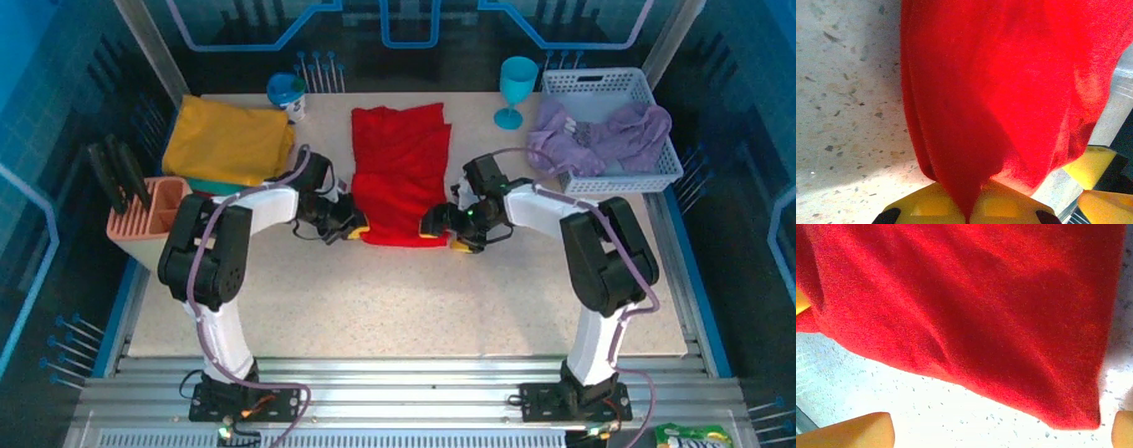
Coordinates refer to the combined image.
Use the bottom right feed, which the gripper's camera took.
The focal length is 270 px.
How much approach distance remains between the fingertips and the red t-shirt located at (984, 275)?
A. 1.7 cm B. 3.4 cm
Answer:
B. 3.4 cm
